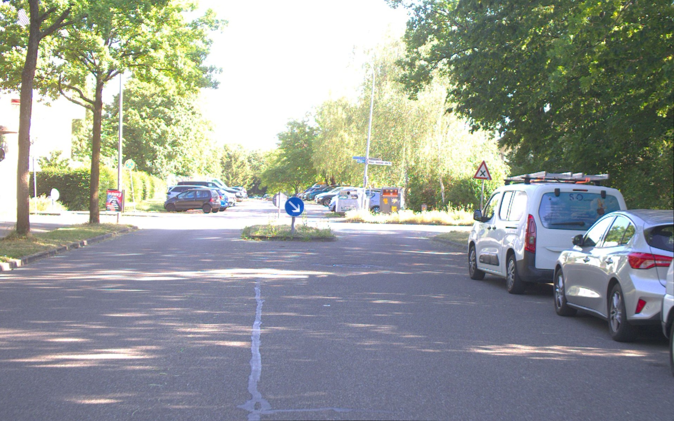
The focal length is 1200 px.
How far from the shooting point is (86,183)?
74986mm

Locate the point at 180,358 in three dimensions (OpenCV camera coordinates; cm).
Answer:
(-142, 139, 1105)

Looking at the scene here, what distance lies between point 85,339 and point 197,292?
5.69 metres

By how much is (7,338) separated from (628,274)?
6.61m

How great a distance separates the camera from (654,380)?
10577 millimetres

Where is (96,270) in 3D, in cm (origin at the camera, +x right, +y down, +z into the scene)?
(-454, 121, 2288)

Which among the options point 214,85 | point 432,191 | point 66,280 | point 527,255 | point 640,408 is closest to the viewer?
point 640,408

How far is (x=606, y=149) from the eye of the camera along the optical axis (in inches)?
967

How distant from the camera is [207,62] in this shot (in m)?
43.0

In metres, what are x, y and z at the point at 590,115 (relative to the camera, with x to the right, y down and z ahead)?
(6.55, -2.29, 30.76)

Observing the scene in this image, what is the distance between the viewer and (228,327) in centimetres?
1346

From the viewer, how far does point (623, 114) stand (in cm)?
2637

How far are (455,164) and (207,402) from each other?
5956 cm

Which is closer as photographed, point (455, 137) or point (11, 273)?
point (11, 273)

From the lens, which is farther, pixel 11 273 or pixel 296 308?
pixel 11 273

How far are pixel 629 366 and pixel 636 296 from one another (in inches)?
58.5

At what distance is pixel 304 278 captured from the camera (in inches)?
815

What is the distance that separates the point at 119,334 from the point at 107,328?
0.62 meters

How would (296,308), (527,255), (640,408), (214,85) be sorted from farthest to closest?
1. (214,85)
2. (527,255)
3. (296,308)
4. (640,408)

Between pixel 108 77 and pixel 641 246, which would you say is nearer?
pixel 641 246

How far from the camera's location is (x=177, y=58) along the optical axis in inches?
1600

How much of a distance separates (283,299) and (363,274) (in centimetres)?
550

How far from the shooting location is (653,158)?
24.8 meters
